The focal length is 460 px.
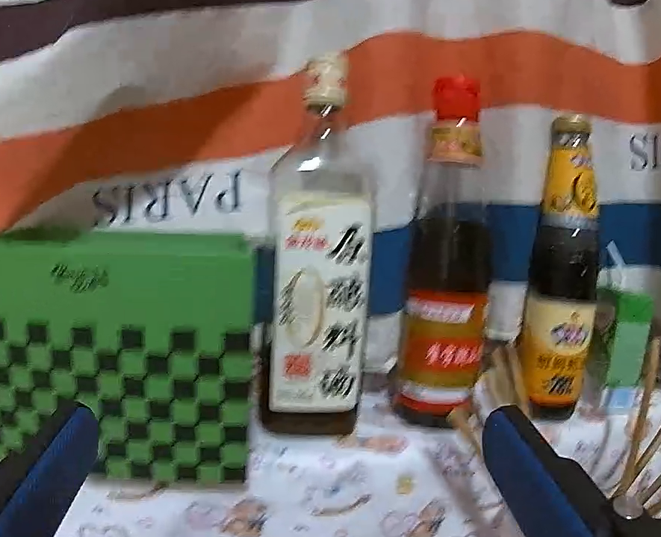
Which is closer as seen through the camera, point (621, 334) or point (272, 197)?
point (272, 197)

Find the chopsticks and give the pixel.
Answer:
[647,417]

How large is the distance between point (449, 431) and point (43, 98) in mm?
364

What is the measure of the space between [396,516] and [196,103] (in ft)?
1.08

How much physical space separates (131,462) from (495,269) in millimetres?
296

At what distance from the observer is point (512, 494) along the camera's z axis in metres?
0.09

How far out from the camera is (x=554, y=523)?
0.07m

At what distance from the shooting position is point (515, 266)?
0.35 meters

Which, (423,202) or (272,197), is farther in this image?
(423,202)

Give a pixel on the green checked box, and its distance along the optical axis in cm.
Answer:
(110, 355), 20.9 cm

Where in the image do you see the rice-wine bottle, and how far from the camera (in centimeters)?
(318, 297), 28.5 centimeters

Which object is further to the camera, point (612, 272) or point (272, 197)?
point (612, 272)

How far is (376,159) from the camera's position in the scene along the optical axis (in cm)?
31.6

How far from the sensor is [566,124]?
31.9cm

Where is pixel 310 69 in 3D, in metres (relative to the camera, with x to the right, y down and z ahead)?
(-0.011, -0.131, 0.284)

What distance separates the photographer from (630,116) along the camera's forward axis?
0.37m

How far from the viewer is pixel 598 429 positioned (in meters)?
0.32

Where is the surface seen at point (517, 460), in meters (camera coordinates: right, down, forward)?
(0.043, 0.043, 0.091)

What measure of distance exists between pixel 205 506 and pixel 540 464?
0.24 m

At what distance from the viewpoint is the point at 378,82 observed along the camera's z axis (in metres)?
0.31
